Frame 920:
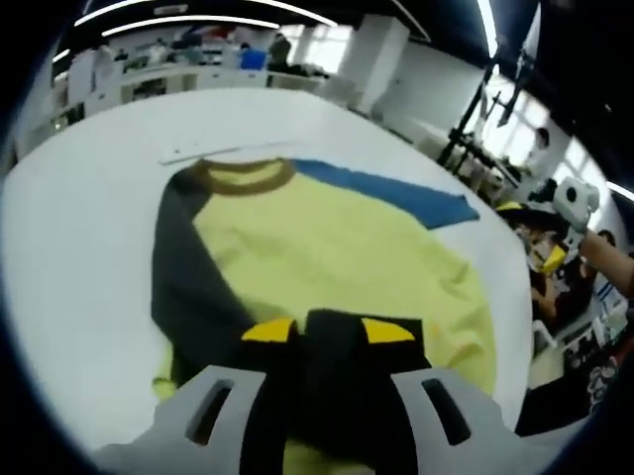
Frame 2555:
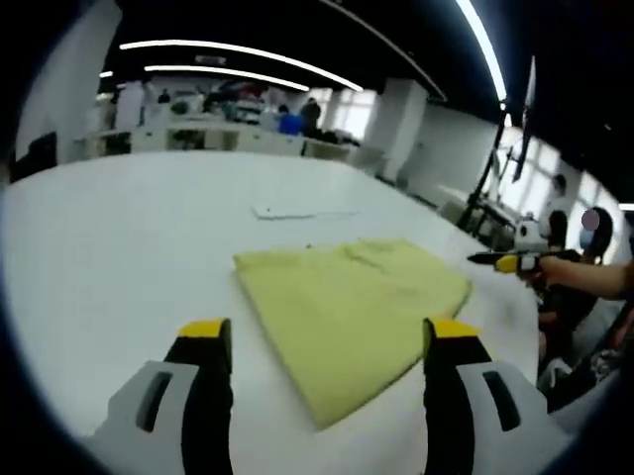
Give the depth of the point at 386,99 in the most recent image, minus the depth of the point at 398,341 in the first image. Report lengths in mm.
3676 mm
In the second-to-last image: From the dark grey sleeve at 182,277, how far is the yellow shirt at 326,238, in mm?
133 mm
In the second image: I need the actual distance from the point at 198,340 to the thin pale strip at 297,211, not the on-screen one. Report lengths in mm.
375 mm
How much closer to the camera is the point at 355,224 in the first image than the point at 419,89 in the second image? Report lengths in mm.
3139 mm
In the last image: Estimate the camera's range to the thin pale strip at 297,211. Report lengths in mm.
439 mm
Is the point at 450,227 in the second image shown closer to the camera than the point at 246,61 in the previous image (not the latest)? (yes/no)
yes
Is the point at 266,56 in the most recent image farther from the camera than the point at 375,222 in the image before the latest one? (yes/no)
yes
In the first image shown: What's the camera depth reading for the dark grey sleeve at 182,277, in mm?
117 mm
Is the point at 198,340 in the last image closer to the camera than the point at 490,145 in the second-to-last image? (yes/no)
yes
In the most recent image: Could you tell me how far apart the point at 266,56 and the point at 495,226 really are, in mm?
5306 mm
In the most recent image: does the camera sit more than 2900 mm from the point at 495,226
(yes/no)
no
